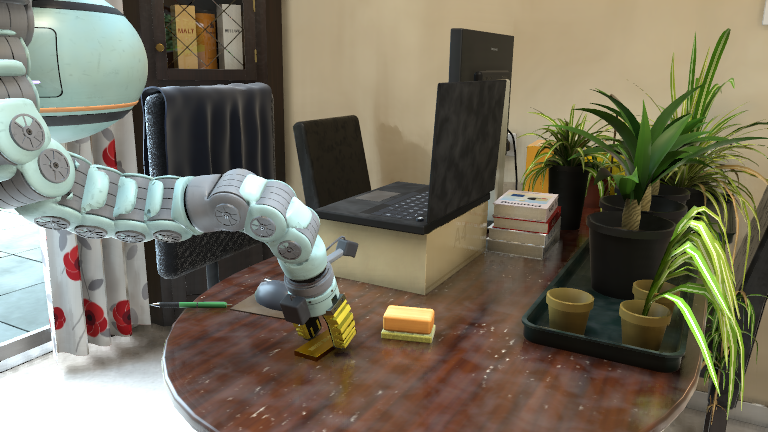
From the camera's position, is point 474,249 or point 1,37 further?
point 474,249

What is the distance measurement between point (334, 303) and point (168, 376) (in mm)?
244

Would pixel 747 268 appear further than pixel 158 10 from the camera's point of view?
No

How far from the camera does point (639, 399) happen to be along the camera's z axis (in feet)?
2.598

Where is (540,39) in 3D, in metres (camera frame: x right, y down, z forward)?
(0.546, -0.616, 2.138)

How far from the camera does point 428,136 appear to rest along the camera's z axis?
2.421 meters

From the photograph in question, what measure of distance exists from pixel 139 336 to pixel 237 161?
1.305 metres

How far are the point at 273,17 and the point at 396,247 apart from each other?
5.791 ft

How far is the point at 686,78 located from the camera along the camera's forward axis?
6.388ft

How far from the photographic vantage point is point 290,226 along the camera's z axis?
0.783 meters

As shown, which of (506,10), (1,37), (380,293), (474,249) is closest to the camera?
(1,37)

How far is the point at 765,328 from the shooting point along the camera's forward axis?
1.985m

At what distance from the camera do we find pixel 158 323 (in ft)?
8.996

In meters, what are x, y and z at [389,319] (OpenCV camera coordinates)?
(0.008, 0.159, 0.944)

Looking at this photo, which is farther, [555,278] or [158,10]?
[158,10]

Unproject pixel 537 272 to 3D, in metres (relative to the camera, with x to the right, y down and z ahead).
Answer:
(0.318, 0.117, 1.270)

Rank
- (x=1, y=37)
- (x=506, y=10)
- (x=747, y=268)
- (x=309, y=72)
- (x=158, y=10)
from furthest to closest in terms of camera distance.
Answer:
(x=309, y=72)
(x=158, y=10)
(x=506, y=10)
(x=747, y=268)
(x=1, y=37)

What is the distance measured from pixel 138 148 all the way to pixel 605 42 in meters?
1.868

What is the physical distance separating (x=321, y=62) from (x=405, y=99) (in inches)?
16.70

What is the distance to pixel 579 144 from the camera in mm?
1575

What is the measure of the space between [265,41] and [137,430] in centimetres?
156.7

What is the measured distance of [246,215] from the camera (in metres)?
0.774

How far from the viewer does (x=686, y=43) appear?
1927mm
